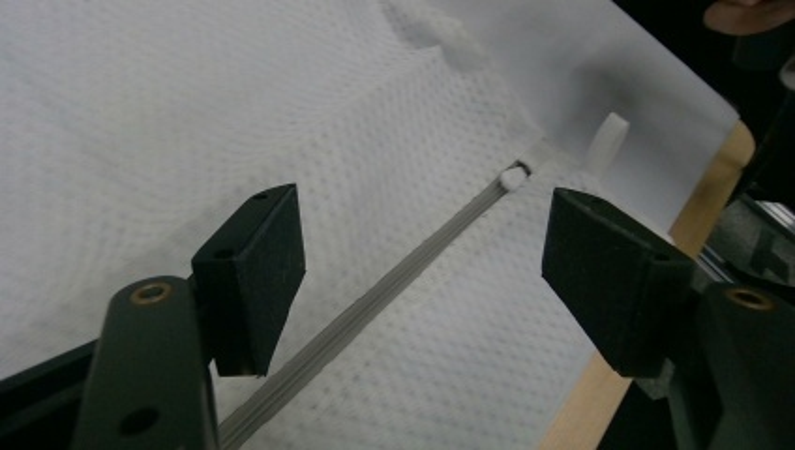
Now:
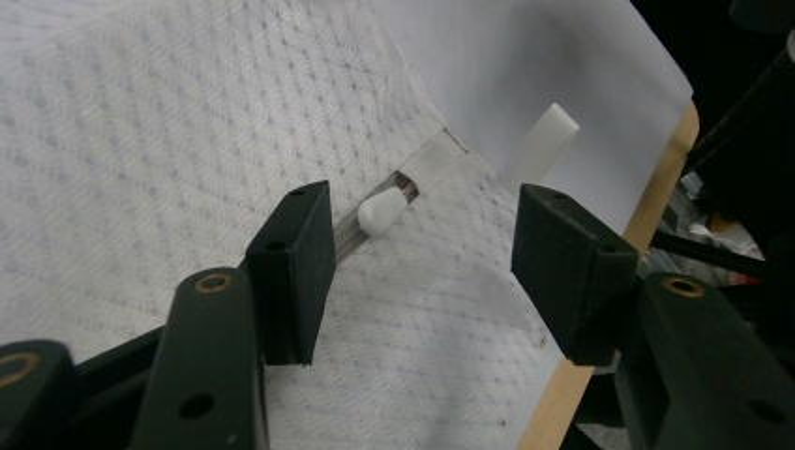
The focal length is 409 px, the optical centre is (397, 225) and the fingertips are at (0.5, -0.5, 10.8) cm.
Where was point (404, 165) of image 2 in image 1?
[522, 157]
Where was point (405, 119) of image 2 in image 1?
[521, 132]
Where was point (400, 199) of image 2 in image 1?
[522, 174]
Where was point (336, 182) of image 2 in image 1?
[486, 163]
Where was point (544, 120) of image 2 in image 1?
[606, 124]
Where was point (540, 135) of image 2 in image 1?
[605, 133]
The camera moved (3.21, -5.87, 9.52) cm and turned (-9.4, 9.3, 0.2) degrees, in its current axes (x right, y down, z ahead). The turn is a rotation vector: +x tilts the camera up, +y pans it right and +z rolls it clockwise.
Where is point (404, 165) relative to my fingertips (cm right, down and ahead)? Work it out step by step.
Match in image 1: (522, 157)
Lens distortion: small
With the camera's turn undone = (522, 157) rotated by (9.4, -9.3, -0.2) degrees = (455, 89)
Shift in y = 89 - 165 = -76 px
Pixels from centre = 89 - 225 = -136 px
Depth = (focal length × move down - pixels from centre × move ahead) / shift = (409 × (-5.87) - (-136) × 9.52) / (-76) = (-2400.83 - (-1294.72)) / (-76) = -1106.11 / (-76) = 14.6 cm
Right of the camera = (x - centre x) × depth / focal length = (404 - 397) × 14.6 / 409 = 0.2 cm
Down from the camera = (y - centre y) × depth / focal length = (165 - 225) × 14.6 / 409 = -2.1 cm
Offset = (right, down, depth) - fingertips = (0.2, -2.1, 14.6) - (0.5, -0.5, 10.8) = (-0.3, -1.6, 3.8) cm
Would the fingertips close on that exact spot? no
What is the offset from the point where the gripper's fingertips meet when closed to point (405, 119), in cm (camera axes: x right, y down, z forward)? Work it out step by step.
Match in image 1: (521, 132)
Lens distortion: small
With the camera's turn undone = (521, 132) rotated by (9.4, -9.3, -0.2) degrees = (455, 62)
Shift in y = 62 - 119 = -57 px
Pixels from centre = 62 - 225 = -163 px
Depth = (focal length × move down - pixels from centre × move ahead) / shift = (409 × (-5.87) - (-163) × 9.52) / (-57) = (-2400.83 - (-1551.76)) / (-57) = -849.07 / (-57) = 14.9 cm
Right of the camera = (x - centre x) × depth / focal length = (405 - 397) × 14.9 / 409 = 0.3 cm
Down from the camera = (y - centre y) × depth / focal length = (119 - 225) × 14.9 / 409 = -3.9 cm
Offset = (right, down, depth) - fingertips = (0.3, -3.9, 14.9) - (0.5, -0.5, 10.8) = (-0.2, -3.4, 4.1) cm
Would the fingertips close on that exact spot? no
